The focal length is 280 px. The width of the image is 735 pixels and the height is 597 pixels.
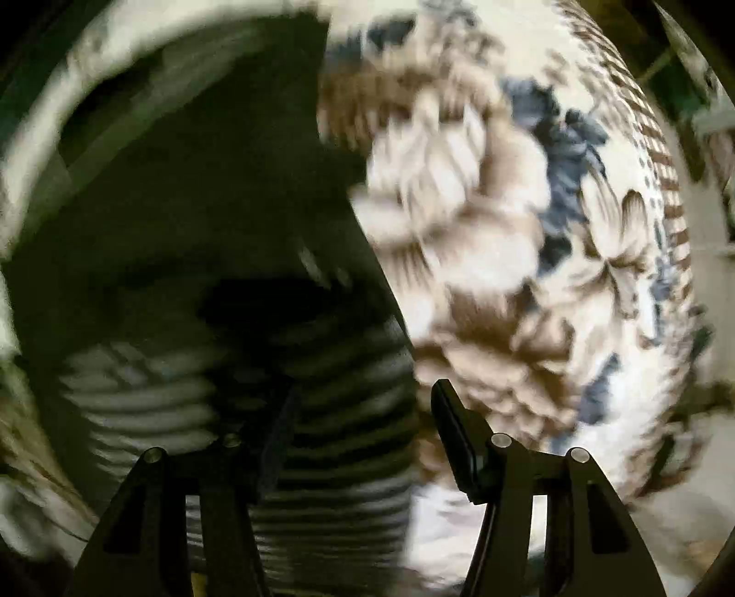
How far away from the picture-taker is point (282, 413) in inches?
3.41

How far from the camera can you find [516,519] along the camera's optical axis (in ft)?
0.14

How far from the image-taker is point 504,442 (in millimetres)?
71

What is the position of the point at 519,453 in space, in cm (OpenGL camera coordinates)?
(4.4, -4.0, -6.4)

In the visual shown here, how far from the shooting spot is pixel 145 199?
0.10 m

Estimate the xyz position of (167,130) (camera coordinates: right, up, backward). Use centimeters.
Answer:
(-9.8, 9.0, -9.3)

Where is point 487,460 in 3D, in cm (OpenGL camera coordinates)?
(3.5, -4.3, -6.7)

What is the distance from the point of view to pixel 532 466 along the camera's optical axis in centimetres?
5.8

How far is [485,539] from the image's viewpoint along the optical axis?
0.04m

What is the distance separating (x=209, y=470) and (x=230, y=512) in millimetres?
17

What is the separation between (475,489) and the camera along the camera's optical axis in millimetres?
61

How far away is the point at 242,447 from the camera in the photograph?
0.227ft

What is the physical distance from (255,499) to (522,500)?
67 mm

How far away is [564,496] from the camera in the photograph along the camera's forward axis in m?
0.05
